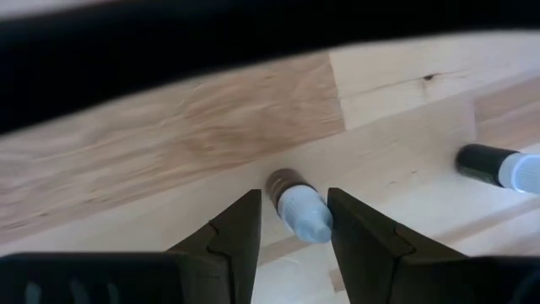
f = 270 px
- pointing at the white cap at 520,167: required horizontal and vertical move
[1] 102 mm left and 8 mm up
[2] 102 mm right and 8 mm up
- 2
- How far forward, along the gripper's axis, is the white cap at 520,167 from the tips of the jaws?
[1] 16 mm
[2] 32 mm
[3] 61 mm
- 1
